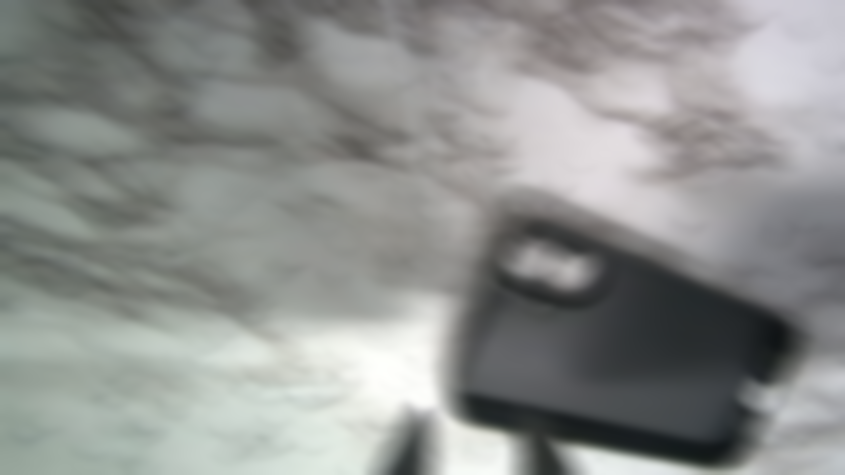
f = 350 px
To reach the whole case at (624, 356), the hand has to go right.
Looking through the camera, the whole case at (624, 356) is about 14.6 centimeters away.
